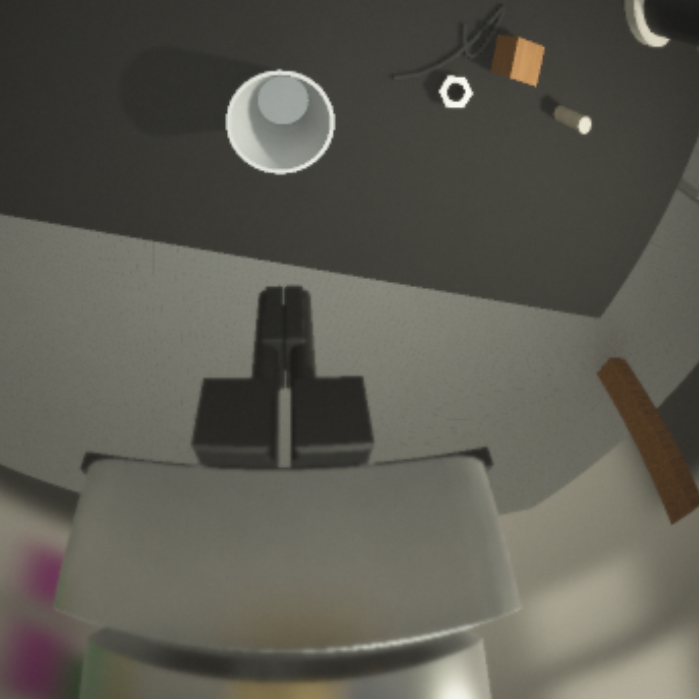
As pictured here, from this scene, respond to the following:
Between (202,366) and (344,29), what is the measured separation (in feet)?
5.856

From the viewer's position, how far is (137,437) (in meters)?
2.362

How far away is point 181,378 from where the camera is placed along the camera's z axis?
1889 millimetres

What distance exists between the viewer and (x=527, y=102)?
0.324 meters

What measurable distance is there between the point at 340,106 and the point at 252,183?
0.410 feet

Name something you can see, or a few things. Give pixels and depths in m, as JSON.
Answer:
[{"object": "block", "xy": [517, 59], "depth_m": 0.256}, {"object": "cup", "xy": [279, 122], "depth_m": 0.313}, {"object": "nut", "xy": [460, 94], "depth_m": 0.309}, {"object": "cylinder", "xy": [572, 118], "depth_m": 0.309}]

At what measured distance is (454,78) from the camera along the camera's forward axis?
0.942 ft

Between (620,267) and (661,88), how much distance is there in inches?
11.95

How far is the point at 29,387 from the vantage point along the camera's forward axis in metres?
1.908

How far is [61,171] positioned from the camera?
30.5cm

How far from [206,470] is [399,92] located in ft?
1.221

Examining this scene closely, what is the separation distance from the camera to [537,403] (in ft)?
8.463

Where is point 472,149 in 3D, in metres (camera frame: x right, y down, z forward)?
(0.145, -0.212, 0.362)

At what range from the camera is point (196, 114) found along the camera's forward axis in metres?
0.295

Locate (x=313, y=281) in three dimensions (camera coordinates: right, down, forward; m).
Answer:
(-0.144, -0.276, 1.505)
